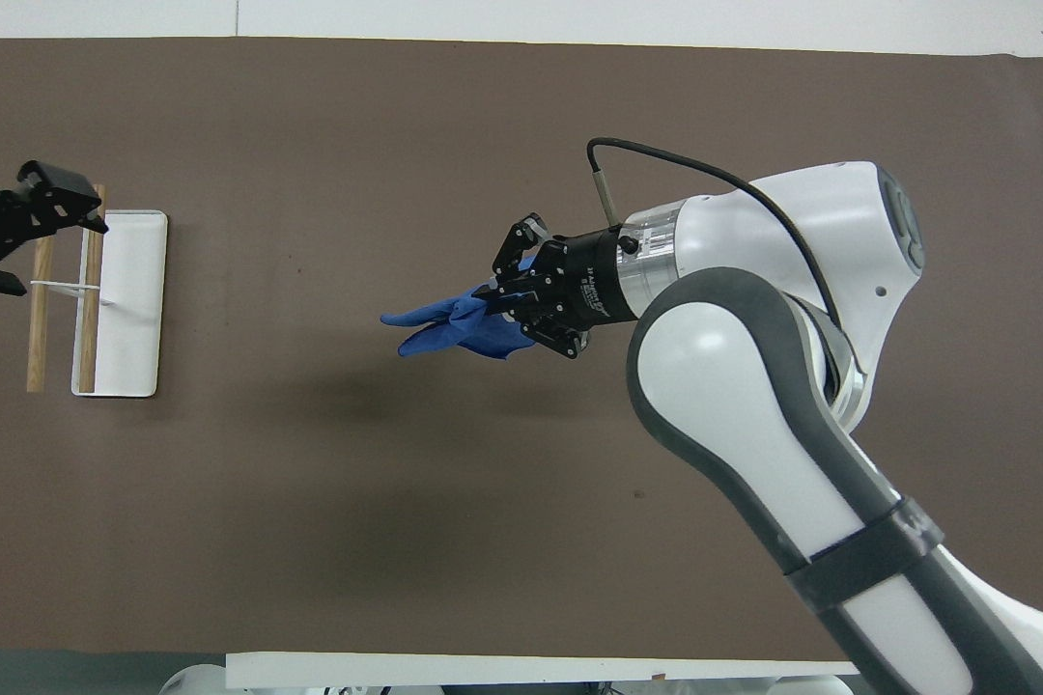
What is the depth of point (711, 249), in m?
0.42
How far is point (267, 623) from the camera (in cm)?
81.8
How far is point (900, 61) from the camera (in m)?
0.88
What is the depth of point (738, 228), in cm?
40.8
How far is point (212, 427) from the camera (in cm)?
83.8
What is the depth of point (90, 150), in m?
0.88
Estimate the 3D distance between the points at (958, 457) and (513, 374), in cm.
57.8
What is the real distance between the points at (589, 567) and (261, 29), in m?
0.83
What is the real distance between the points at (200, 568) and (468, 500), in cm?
33.9
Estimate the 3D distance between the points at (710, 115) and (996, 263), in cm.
41.6
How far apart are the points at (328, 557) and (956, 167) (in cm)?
96.4
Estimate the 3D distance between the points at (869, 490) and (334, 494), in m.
0.68
